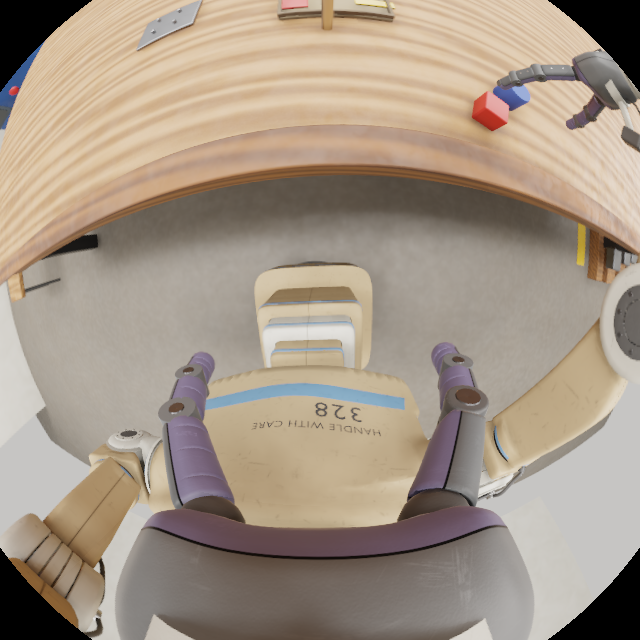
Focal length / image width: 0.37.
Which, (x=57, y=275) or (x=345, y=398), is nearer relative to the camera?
(x=345, y=398)

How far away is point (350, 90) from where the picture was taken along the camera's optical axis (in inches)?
9.60

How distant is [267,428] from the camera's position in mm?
291

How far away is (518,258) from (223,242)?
1743 mm

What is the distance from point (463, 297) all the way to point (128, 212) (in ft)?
5.008

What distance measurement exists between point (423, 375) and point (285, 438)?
1.279 meters

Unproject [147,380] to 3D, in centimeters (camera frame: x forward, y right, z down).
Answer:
(140.0, -128.7, 45.2)

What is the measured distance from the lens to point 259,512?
7.05 inches

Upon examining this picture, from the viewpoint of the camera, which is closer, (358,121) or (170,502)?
(170,502)

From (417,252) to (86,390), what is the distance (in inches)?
123.00

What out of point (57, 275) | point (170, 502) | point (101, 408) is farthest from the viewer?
point (101, 408)

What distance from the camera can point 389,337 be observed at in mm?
1257

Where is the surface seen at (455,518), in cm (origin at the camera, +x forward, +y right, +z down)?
(2.9, 2.7, 3.9)

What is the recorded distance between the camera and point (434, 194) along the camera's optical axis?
3.295 ft

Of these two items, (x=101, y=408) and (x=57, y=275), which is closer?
(x=57, y=275)

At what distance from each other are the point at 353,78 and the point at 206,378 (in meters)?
0.450

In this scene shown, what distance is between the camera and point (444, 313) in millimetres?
1208

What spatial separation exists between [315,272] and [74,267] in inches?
76.94

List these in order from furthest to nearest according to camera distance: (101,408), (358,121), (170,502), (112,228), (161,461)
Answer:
(101,408) > (112,228) > (358,121) > (161,461) > (170,502)

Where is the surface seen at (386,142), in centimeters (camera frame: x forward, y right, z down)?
(26.3, 9.5, -25.4)

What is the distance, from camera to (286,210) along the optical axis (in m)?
1.054

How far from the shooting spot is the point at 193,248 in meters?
1.110

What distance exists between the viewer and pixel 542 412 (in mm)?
153
